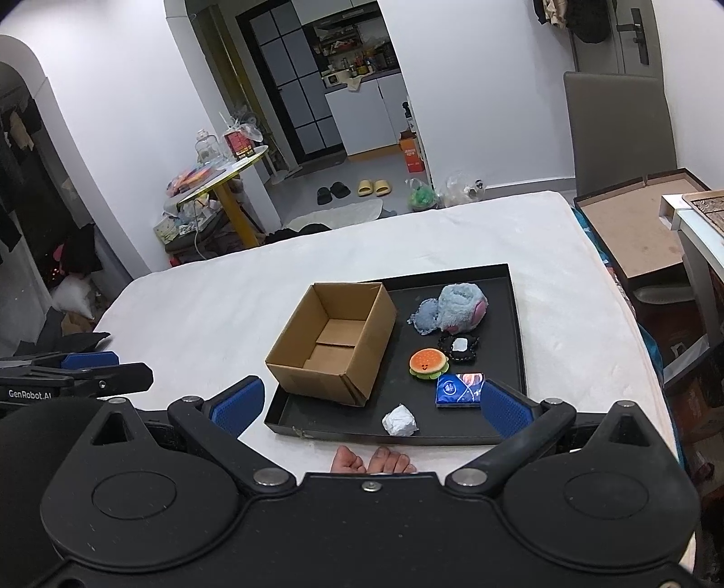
> Before the grasp: does the cardboard box seen at column 328, row 352 fit within a 430 millimetres grip aperture? (yes/no)
Yes.
> I'm trying to figure out if the black tray seen at column 305, row 417 or the cardboard box seen at column 328, row 352 is closer to the camera. Which?
The black tray.
